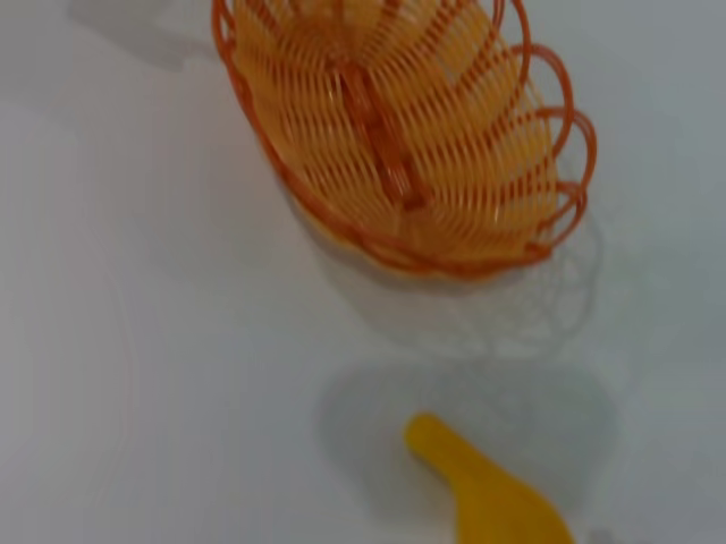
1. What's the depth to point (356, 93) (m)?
I'd say 0.298 meters.
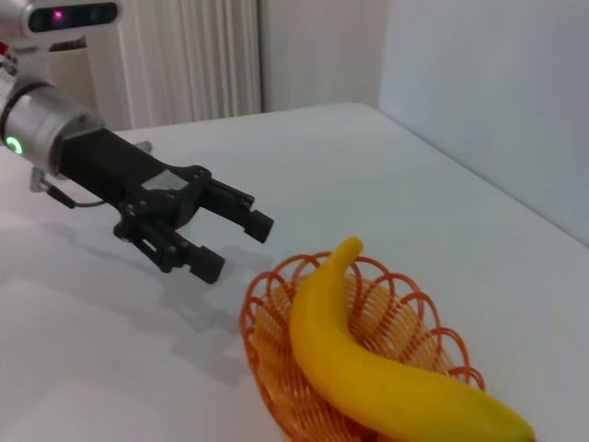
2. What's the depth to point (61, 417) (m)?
I'd say 0.341 meters.
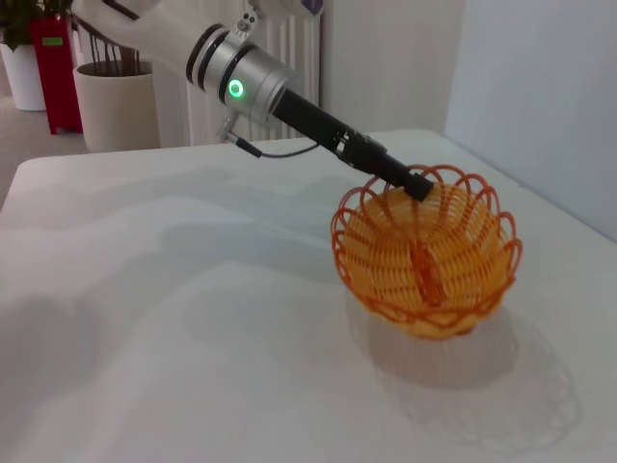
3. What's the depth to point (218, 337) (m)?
I'd say 0.446 meters.
